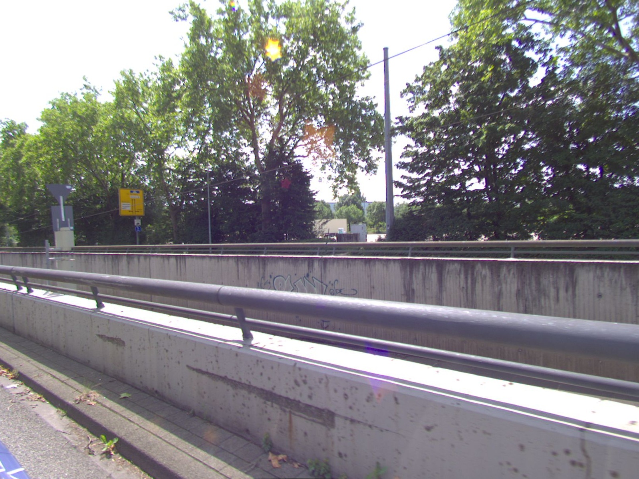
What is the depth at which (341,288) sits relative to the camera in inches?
458

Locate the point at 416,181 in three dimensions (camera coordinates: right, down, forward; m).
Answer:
(5.09, -3.00, 21.40)

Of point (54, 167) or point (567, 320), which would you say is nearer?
point (567, 320)

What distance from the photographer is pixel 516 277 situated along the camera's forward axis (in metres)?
8.85

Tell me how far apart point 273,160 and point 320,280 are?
1681cm

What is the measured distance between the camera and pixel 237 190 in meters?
31.1

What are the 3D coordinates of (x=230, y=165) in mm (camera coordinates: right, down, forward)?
(-7050, -5733, 31172)

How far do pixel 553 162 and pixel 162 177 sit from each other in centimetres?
2866

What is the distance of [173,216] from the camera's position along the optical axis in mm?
36639

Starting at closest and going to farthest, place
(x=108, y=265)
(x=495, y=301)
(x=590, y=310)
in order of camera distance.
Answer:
(x=590, y=310) < (x=495, y=301) < (x=108, y=265)

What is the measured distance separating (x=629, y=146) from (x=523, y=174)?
14.4 ft

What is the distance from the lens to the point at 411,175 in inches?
929

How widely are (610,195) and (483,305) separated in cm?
1143

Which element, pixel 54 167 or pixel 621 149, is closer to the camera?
pixel 621 149

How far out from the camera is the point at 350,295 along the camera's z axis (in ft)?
37.6

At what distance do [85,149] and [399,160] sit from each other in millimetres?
34108

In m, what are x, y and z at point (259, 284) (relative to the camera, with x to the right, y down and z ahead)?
(-2.08, 1.52, 13.75)

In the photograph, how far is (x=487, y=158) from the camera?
75.3 ft

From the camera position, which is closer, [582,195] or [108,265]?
[582,195]

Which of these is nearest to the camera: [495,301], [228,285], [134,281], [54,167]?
[495,301]

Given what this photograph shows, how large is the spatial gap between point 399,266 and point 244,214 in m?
21.9

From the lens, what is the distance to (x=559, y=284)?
8360 millimetres

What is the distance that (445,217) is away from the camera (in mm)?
20728
